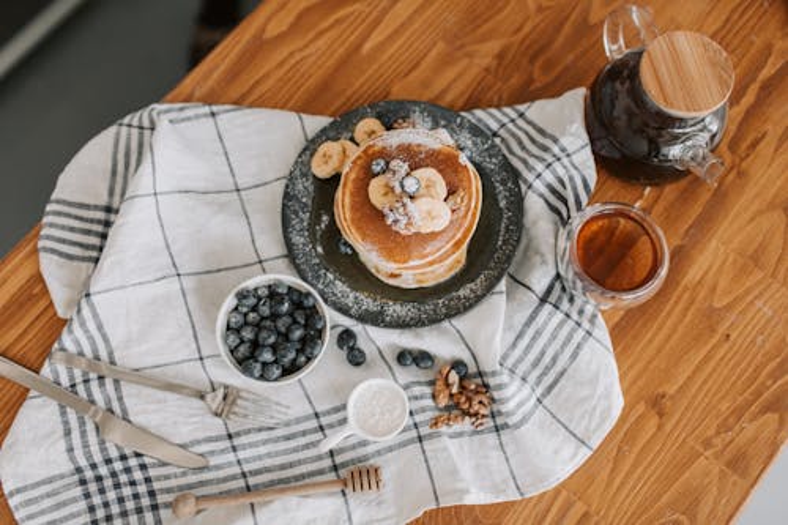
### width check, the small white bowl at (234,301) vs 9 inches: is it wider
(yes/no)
no

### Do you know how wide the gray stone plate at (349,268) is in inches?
7.8 inches

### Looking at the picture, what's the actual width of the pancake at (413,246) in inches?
4.6 inches

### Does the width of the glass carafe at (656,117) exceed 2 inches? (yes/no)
yes

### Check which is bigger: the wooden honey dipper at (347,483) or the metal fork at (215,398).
the metal fork

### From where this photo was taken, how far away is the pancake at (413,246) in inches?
37.8 inches

